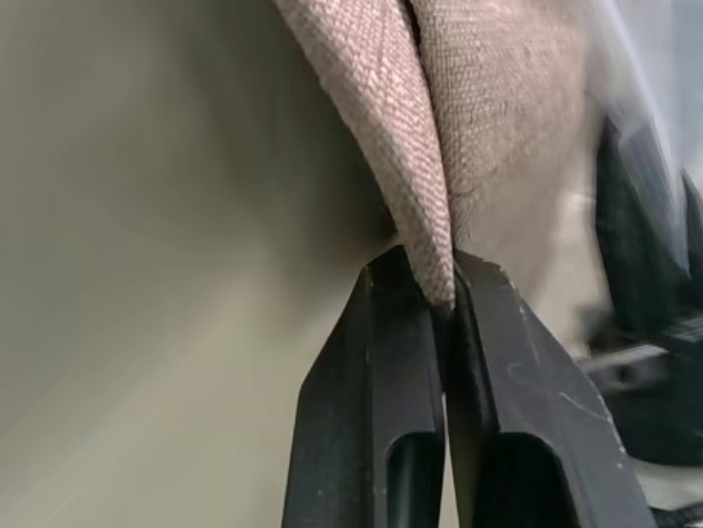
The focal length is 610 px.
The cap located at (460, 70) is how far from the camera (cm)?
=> Approx. 8.4 cm.
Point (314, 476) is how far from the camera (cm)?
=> Approx. 6.0 cm.
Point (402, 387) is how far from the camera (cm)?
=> Approx. 6.6 cm.
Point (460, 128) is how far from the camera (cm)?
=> Approx. 8.5 cm.
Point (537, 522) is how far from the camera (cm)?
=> Approx. 6.4 cm.
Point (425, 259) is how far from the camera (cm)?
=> Approx. 7.5 cm.
